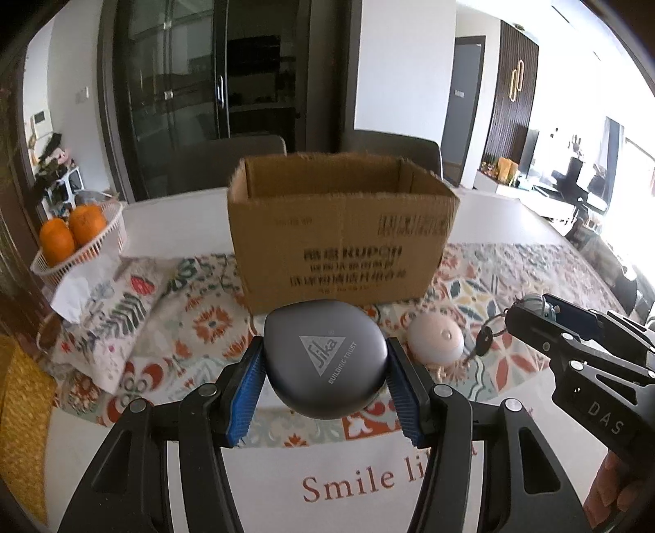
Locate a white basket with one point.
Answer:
(102, 246)

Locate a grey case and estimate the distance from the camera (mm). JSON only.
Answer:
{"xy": [326, 361], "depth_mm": 95}

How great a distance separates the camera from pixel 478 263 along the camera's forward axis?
1.293 ft

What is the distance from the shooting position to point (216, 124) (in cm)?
117.0

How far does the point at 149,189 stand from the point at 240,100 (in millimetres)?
2044

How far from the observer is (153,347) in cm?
24.8

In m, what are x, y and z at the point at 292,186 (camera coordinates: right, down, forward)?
(-0.044, -0.127, 0.328)

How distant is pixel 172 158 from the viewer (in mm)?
571

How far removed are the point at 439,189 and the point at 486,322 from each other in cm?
18.4

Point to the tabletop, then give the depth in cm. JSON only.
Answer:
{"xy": [512, 230], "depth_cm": 51.0}

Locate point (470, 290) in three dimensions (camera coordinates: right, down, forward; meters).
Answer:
(0.226, 0.017, 0.343)

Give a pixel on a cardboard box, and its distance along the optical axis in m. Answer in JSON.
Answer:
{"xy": [340, 234], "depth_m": 0.228}

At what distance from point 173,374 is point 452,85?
4.153 meters

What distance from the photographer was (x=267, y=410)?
212 millimetres

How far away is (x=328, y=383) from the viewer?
91mm

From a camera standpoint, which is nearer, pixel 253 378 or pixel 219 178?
pixel 253 378

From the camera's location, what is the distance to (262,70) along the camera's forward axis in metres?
2.292

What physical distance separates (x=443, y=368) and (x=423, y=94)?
1.524m

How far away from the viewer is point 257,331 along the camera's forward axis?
280 millimetres

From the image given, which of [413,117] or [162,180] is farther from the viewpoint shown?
[162,180]

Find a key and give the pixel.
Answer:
(485, 342)

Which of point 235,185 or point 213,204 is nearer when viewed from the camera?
point 235,185
